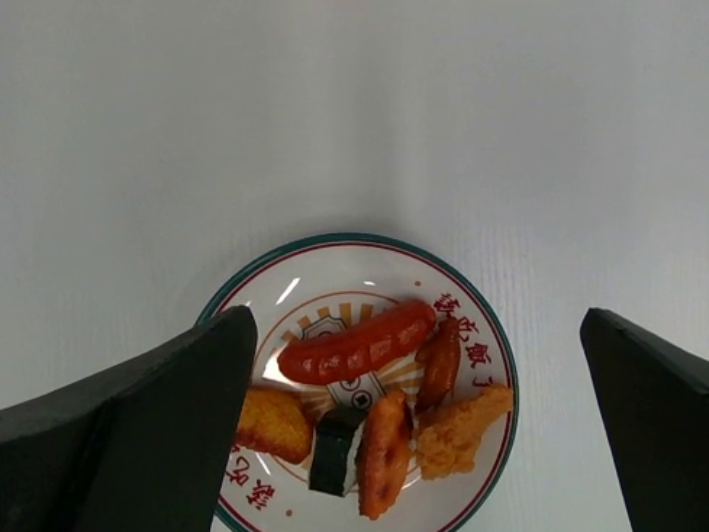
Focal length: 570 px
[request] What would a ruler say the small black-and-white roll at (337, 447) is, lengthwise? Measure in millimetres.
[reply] Around 48 mm, longest side.
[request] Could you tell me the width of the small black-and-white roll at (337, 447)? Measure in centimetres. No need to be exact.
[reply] Looks like 2 cm.
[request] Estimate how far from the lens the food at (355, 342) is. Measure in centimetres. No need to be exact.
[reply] That's 32 cm.
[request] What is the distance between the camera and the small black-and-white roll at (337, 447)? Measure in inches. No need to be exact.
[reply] Approximately 12 in.
